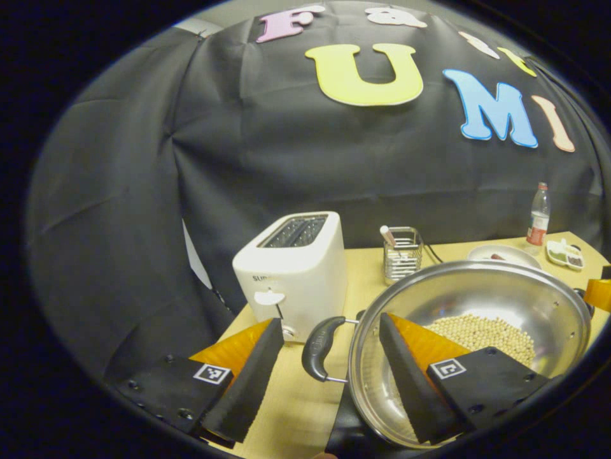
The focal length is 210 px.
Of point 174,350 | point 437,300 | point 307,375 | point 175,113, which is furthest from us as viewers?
point 175,113

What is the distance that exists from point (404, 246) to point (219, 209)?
548 mm

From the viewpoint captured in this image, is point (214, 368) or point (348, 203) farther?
point (348, 203)

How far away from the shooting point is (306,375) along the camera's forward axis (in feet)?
0.712

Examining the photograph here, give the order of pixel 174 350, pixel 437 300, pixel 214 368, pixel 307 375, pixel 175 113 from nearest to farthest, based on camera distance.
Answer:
pixel 214 368
pixel 437 300
pixel 307 375
pixel 174 350
pixel 175 113

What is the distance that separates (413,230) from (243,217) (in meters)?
0.496

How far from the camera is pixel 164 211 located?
52.3cm

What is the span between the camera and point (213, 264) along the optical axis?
713 millimetres

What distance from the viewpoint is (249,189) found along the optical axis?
591mm

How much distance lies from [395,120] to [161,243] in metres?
0.779

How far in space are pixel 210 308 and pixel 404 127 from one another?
2.964ft

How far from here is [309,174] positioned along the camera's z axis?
1.774 feet

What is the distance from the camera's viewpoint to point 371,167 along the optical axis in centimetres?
50.1

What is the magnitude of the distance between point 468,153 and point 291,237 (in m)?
0.566

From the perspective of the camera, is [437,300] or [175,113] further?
[175,113]

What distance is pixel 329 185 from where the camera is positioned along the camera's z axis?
54.2 cm

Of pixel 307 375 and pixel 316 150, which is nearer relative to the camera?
pixel 307 375

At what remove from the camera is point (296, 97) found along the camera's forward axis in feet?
1.535

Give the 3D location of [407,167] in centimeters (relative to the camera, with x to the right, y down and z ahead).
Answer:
(27.1, -19.4, 47.7)

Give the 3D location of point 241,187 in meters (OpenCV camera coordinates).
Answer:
(-0.199, -0.145, 0.594)

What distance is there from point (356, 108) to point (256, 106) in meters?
0.294

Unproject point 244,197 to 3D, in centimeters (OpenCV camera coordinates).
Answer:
(-19.2, -11.1, 60.6)

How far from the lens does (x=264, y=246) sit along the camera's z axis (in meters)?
0.279
